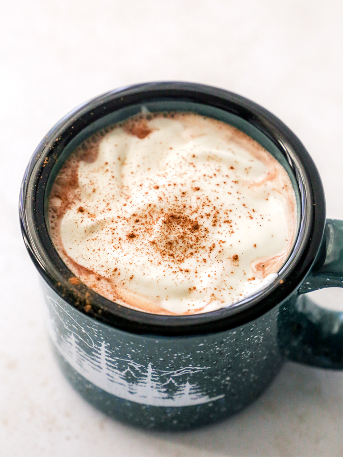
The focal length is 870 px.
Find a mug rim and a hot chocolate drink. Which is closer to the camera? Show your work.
Mug rim: at (163, 321), depth ≈ 23.6 cm
Hot chocolate drink: at (173, 213), depth ≈ 27.1 cm
Depths: 23.6 < 27.1
Closer to the camera: mug rim
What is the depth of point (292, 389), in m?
0.32
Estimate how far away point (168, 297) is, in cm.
25.5
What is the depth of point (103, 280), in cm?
25.5
